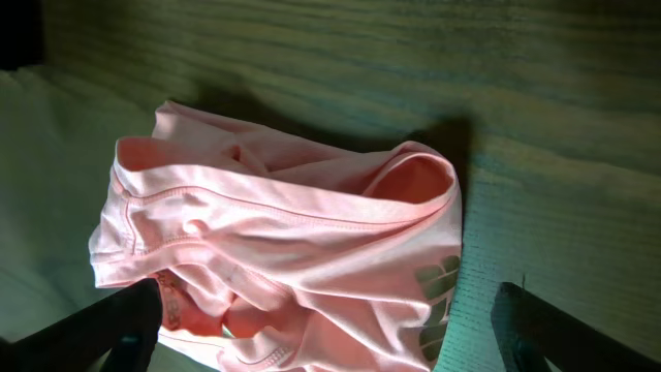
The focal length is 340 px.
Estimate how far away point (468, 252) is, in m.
0.206
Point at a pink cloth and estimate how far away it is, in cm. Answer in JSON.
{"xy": [292, 234], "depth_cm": 19.1}
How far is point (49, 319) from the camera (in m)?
0.430
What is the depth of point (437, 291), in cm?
18.8
